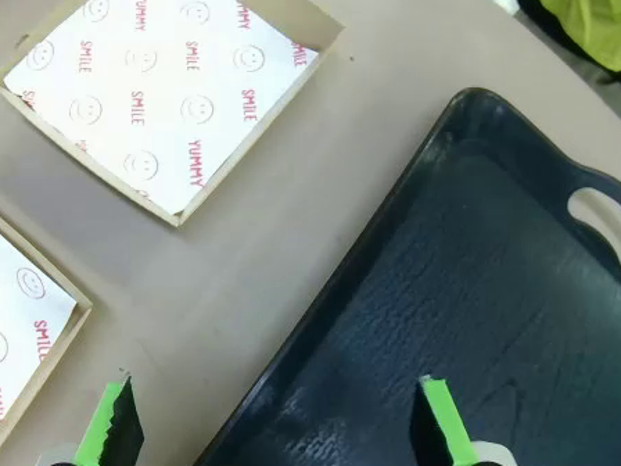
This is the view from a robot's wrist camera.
For this photo, is the point at (519, 156) or the point at (318, 359) closer to the camera?
1) the point at (519, 156)
2) the point at (318, 359)
2)
distance the point at (27, 423) and the point at (312, 246)
1) 0.098 meters
2) 0.318 meters
3) 0.176 meters
3)
Tell me the distance from the viewpoint to the point at (61, 429).
1) 0.115 meters
2) 0.061 meters
3) 0.217 meters
4) 0.408 meters
3)
how much farther is the point at (508, 359) compared to the point at (27, 423)
1) 0.058 meters
2) 0.083 meters
3) 0.041 meters
1)
what is distance of the point at (312, 246) to the camera
1) 0.160 meters
2) 0.264 meters
2)
How far is the point at (600, 126) from where the picture was taken?
1) 0.335 meters
2) 0.529 meters
1)
What's the straight distance from the point at (61, 429) over to the point at (318, 359)?
1) 0.078 meters
2) 0.136 meters
2)
